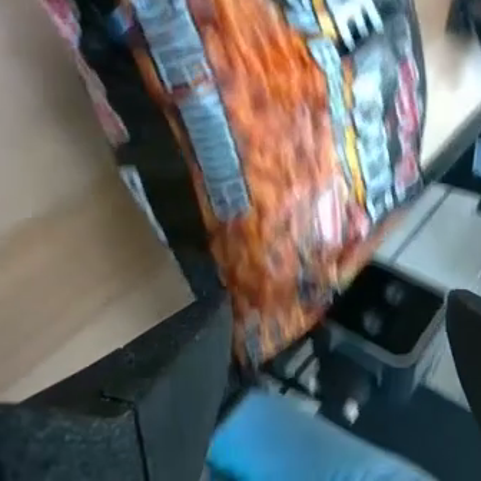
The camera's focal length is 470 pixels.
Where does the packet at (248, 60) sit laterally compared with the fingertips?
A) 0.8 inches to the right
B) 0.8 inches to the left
B) 0.8 inches to the left
